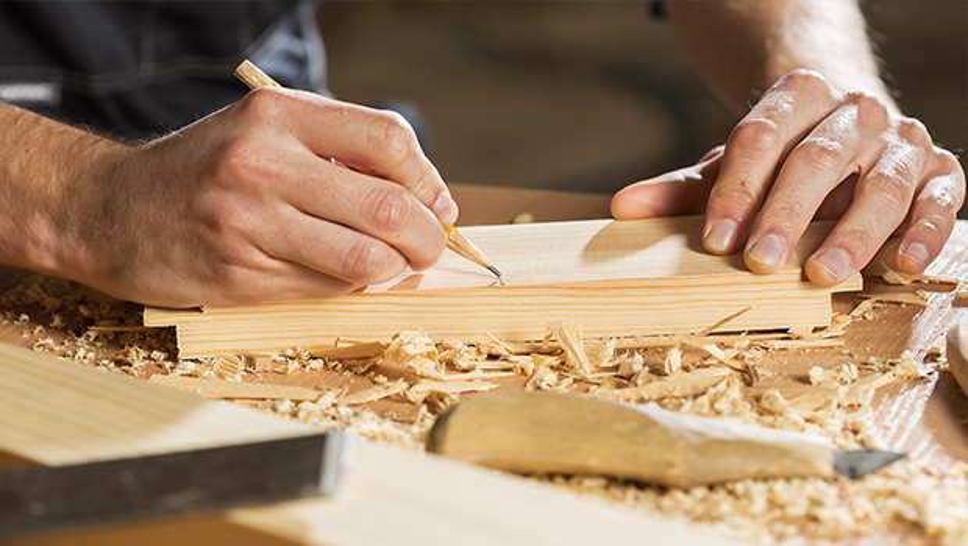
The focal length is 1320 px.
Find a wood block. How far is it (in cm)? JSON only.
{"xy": [533, 292], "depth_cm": 55.6}
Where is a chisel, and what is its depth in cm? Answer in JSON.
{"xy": [633, 443], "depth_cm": 44.8}
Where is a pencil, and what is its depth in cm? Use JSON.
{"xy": [453, 231], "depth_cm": 56.7}
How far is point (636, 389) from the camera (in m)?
0.516
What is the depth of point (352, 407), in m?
0.520
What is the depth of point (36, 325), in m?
0.594
